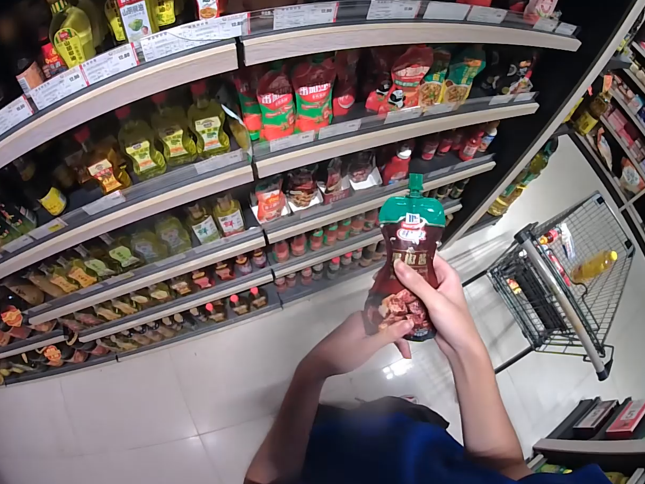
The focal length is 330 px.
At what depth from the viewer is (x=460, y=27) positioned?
0.459 m

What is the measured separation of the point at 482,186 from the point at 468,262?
71.6cm

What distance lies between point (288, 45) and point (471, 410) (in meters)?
0.550

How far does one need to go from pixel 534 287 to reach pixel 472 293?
2.879 ft

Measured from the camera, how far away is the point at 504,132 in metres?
1.031

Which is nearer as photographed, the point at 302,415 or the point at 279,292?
the point at 302,415

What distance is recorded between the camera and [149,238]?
76.9cm

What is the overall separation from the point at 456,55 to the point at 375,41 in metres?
0.292

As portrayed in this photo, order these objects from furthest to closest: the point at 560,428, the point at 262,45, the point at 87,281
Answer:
the point at 560,428 → the point at 87,281 → the point at 262,45

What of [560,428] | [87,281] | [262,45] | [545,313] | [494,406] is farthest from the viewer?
[560,428]

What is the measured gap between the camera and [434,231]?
14.11 inches

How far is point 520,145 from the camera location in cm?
101.2

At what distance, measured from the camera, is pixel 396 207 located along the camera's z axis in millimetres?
359

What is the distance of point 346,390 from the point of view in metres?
1.633

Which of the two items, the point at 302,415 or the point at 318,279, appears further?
the point at 318,279

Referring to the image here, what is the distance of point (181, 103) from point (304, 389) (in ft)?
1.797

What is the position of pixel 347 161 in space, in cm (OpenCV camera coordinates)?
(7.4, -23.9, 94.5)

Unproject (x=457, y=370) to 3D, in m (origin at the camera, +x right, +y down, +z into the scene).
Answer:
(0.165, 0.164, 0.363)

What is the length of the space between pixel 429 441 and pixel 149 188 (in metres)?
0.673

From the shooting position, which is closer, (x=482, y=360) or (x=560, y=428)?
(x=482, y=360)

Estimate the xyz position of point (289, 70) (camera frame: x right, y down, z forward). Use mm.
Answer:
(-62, -294, 506)

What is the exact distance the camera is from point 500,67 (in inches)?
27.75

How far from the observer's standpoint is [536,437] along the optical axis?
1.482 meters
